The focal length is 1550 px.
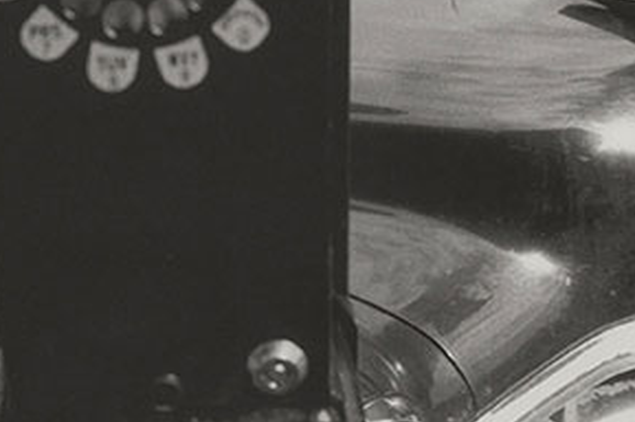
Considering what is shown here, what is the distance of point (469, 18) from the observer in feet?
6.88

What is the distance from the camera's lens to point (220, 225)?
0.76 metres

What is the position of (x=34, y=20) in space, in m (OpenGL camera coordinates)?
(-0.13, 0.09, -0.71)

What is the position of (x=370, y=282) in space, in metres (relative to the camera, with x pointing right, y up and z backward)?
(0.06, -0.08, -1.64)

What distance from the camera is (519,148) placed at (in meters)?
1.76

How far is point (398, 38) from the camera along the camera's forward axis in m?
2.03

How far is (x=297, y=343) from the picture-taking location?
0.79 meters

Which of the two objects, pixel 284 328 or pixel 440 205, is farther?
pixel 440 205

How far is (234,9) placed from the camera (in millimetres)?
718

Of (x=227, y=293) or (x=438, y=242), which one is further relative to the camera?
(x=438, y=242)

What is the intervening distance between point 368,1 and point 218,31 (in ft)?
4.72

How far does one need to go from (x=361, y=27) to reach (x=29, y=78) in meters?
1.37

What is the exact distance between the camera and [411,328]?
1.61 meters

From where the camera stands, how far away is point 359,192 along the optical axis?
1.77m

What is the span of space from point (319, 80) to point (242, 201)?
0.23 ft

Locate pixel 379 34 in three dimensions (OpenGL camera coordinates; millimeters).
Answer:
(79, 230, -2048)

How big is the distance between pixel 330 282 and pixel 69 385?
0.47 ft

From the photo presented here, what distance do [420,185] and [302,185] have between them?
101 cm

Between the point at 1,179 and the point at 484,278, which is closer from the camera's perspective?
the point at 1,179

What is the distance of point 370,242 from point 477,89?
0.28 meters

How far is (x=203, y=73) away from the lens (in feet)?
2.40
